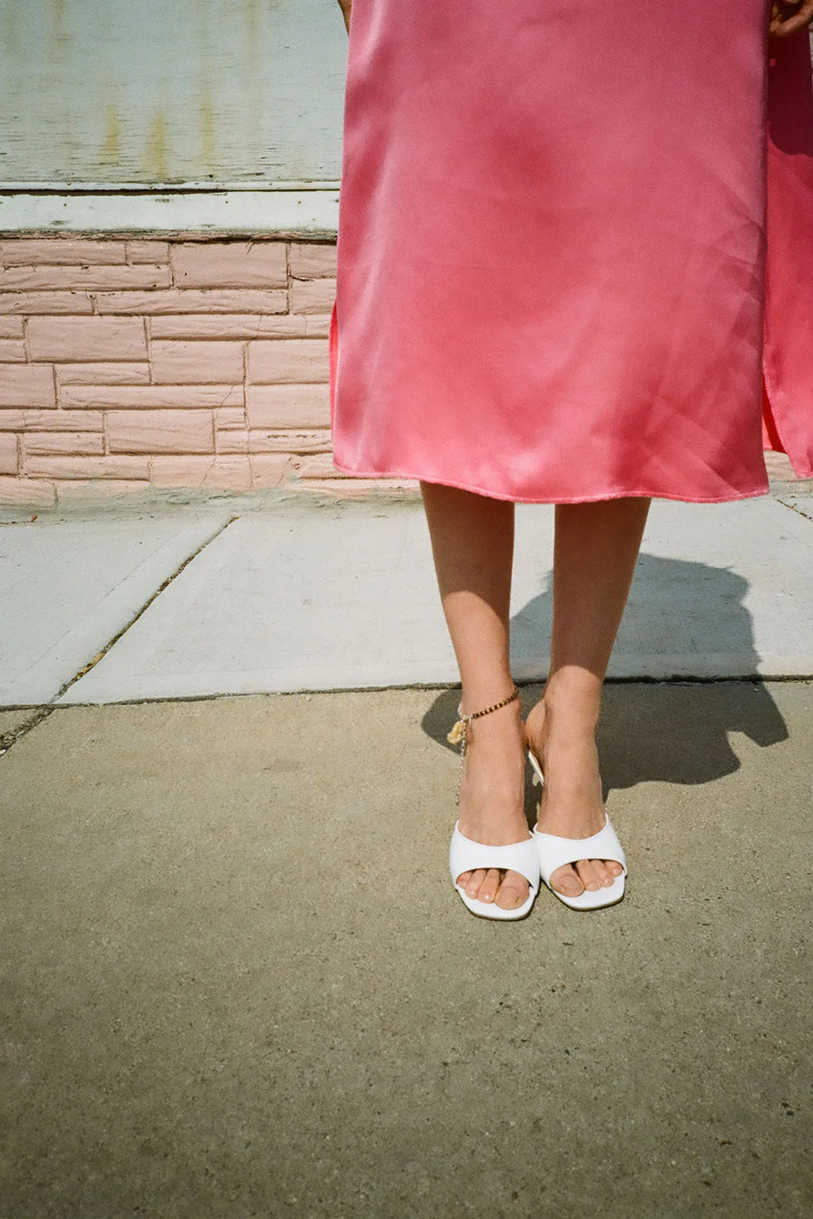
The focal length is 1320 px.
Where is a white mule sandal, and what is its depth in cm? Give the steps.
Location: (481, 850)
Edges: (461, 706), (503, 918)
Size in the image = sqrt((503 - 461)^2 + (918 - 706)^2) = 216 px
Real size ≈ 19.0 cm
Distance from the camera = focal length * real size / size in the image = 1320 * 19.0 / 216 = 116.1 cm
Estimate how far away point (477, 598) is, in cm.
117.7
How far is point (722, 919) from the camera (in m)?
1.11
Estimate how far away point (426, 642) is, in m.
1.65
